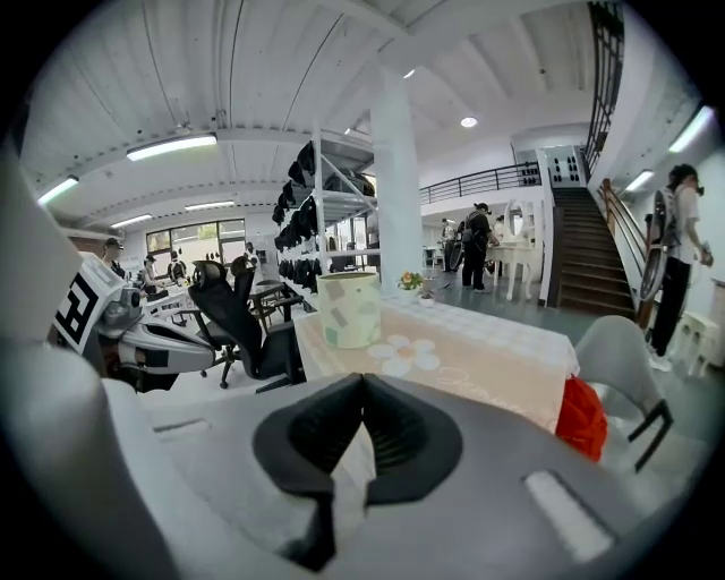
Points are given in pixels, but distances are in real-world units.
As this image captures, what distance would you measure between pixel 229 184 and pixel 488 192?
24.438 ft

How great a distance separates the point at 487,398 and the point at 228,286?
56.96 inches

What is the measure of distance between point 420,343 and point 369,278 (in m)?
0.22

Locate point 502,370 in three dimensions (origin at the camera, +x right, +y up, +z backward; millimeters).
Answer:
(289, -167, -281)

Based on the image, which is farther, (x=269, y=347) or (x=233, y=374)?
(x=233, y=374)

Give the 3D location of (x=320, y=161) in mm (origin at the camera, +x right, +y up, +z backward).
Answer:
(-285, 837, -930)

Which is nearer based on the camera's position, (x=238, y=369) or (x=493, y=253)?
(x=238, y=369)

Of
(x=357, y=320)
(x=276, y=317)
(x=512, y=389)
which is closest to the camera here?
(x=512, y=389)

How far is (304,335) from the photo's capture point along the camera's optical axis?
0.52 meters

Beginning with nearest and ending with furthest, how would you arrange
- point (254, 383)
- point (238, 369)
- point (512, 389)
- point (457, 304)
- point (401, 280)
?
point (512, 389), point (401, 280), point (254, 383), point (238, 369), point (457, 304)

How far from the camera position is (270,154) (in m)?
2.28

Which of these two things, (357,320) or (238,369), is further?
(238,369)

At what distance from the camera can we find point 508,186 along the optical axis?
158.29 inches

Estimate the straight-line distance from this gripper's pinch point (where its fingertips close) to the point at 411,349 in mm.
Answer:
346

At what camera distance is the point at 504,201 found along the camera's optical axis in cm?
415.7

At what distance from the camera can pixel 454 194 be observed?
214.58 inches

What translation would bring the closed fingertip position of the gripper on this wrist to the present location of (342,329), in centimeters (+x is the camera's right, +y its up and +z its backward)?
(-4.7, -4.3, -31.7)

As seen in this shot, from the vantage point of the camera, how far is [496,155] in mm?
3881

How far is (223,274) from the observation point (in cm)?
97.9

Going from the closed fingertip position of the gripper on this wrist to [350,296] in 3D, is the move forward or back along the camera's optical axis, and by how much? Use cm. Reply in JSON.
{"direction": "forward", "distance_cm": 29.7}

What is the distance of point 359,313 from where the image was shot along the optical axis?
16.45 inches

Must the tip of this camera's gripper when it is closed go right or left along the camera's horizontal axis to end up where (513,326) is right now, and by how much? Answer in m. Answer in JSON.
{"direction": "right", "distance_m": 0.496}

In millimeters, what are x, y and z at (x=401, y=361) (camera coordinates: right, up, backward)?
(85, -161, -367)

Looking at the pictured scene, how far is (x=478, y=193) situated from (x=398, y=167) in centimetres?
589.3

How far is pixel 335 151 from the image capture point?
1.14 meters

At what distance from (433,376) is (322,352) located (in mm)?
273

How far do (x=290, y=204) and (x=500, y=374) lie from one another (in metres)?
2.08
